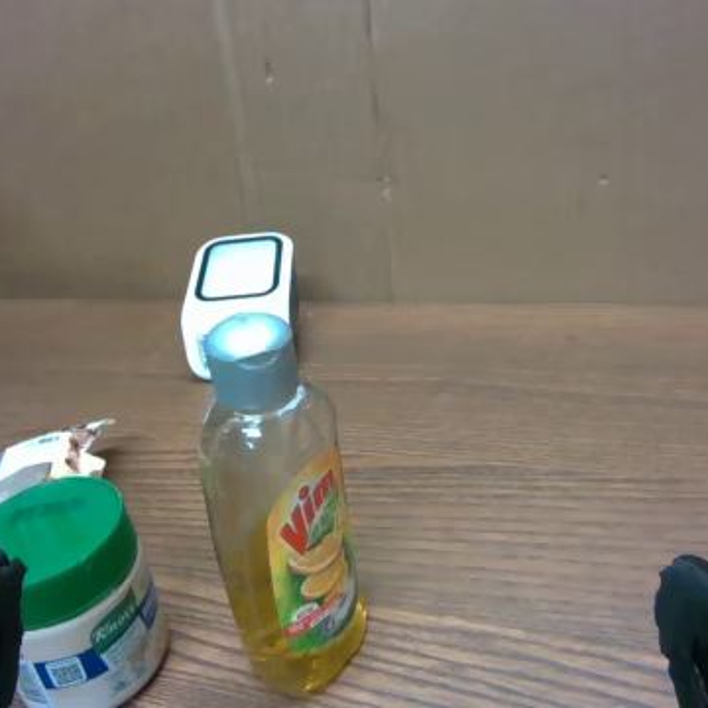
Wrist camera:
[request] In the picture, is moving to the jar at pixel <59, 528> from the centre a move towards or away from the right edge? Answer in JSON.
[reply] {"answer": "away from"}
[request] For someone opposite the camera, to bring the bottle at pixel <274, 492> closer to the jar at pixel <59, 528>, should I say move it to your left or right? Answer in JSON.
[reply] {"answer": "right"}
